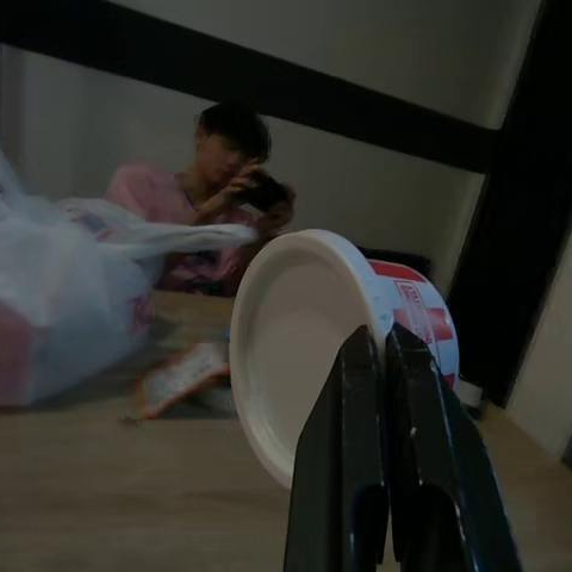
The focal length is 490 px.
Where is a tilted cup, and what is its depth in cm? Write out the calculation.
Location: (280, 346)
Edges: (233, 392), (424, 276)
Span in pixels = √((424 − 233)² + (392 − 276)²) = 223 px
Actual span ≈ 7.1 cm
Distance from the camera = focal length × actual span / span in pixels = 490 × 7.1 / 223 = 15.6 cm
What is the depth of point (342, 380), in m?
0.09
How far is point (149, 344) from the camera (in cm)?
51.8
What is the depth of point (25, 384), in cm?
36.0
